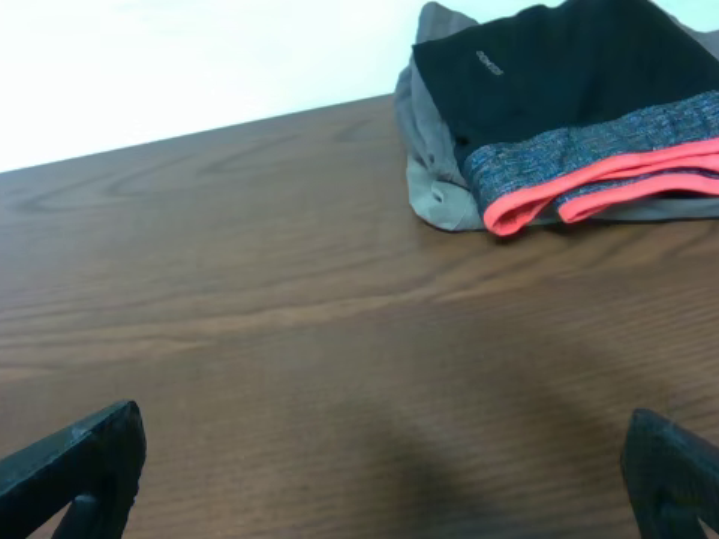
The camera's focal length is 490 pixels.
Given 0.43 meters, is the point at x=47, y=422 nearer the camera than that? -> Yep
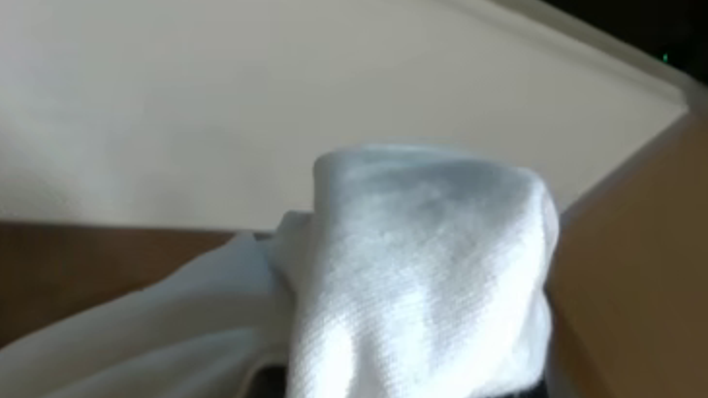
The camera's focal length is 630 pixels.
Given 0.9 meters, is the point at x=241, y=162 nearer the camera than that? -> Yep
